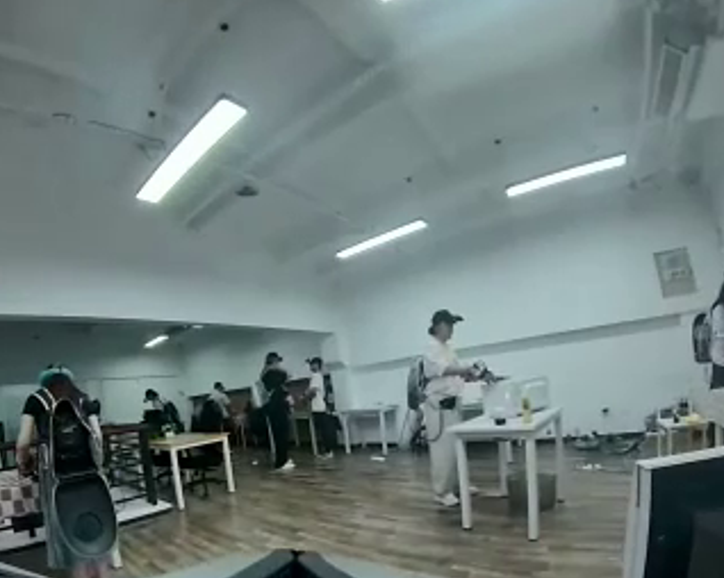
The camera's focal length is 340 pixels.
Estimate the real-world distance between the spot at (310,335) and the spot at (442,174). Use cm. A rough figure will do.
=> approx 347 centimeters
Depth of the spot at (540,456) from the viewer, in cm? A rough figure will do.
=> It's roughly 352 centimeters from the lens.
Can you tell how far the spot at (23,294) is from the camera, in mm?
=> 2304 millimeters from the camera.
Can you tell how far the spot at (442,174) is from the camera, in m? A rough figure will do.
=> Looks like 4.11 meters.
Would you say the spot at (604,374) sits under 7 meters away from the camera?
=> yes
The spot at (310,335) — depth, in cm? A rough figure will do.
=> Looks like 612 centimeters.
